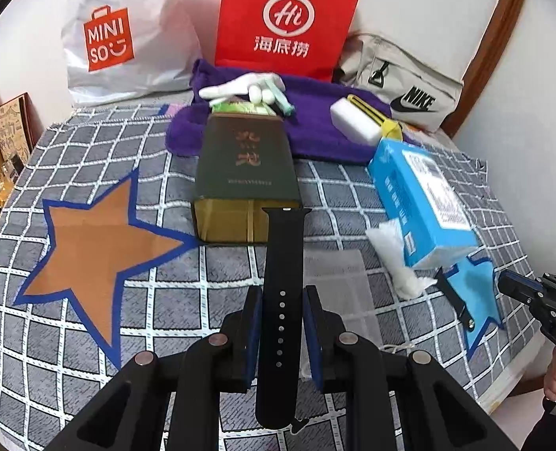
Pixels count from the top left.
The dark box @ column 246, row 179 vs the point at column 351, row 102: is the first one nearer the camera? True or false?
true
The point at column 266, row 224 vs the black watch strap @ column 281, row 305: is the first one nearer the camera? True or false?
false
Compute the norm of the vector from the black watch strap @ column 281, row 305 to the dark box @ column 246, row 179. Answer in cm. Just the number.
9.4
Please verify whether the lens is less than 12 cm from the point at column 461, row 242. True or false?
false
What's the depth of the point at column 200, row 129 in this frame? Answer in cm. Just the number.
23.9
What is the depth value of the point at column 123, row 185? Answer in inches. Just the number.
8.6
